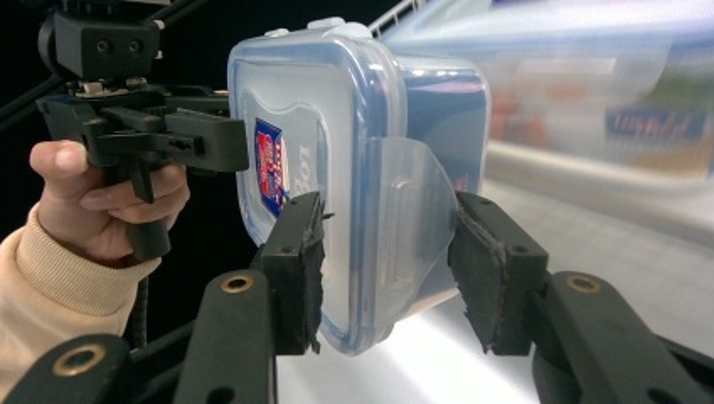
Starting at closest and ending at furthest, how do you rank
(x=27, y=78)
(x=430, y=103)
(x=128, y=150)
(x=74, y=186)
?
(x=430, y=103), (x=128, y=150), (x=74, y=186), (x=27, y=78)

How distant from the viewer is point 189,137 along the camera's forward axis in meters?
0.164

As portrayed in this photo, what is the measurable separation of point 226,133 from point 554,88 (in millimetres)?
140

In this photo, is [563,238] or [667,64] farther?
[563,238]

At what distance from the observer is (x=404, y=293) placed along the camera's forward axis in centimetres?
10.4

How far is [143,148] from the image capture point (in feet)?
0.561

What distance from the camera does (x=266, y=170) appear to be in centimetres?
17.5

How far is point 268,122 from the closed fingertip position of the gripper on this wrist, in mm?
84

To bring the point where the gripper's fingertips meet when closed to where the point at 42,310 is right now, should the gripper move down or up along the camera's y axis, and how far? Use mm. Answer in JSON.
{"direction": "down", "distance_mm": 70}

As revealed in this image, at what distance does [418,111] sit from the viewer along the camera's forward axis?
9.4 cm

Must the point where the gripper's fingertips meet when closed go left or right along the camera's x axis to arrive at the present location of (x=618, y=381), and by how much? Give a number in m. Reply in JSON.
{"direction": "right", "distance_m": 0.026}

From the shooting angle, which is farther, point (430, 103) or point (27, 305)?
point (27, 305)

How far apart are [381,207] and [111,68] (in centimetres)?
20.6

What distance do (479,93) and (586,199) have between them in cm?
9.9

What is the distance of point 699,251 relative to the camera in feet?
0.975

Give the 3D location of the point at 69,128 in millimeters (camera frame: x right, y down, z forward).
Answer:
(-149, -39, 189)

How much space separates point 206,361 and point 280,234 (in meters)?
0.033

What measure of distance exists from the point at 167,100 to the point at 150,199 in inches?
2.59

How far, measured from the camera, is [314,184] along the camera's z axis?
12.1cm

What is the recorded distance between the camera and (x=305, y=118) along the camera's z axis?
11.7cm

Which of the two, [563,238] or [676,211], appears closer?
[676,211]

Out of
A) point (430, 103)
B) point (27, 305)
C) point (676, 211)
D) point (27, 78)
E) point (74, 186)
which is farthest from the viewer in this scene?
point (27, 78)

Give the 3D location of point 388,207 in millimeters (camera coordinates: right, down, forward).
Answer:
(8, 1, 90)

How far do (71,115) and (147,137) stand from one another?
53mm

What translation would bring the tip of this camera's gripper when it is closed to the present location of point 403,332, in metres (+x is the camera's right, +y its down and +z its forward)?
(0.042, 0.131, 0.279)

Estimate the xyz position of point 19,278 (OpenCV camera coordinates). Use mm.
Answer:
(-240, 54, 260)

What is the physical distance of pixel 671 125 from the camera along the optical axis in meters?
0.130
